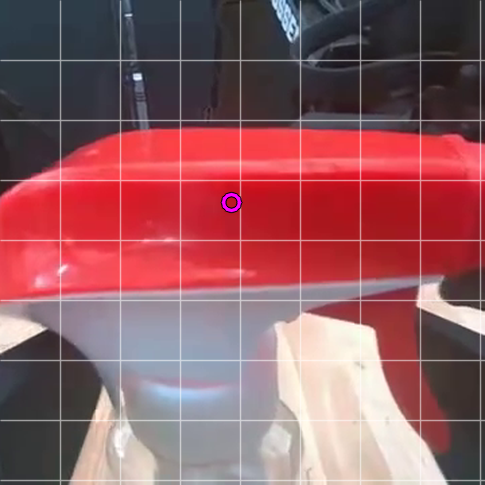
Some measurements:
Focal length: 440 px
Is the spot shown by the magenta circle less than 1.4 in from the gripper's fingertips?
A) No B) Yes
A

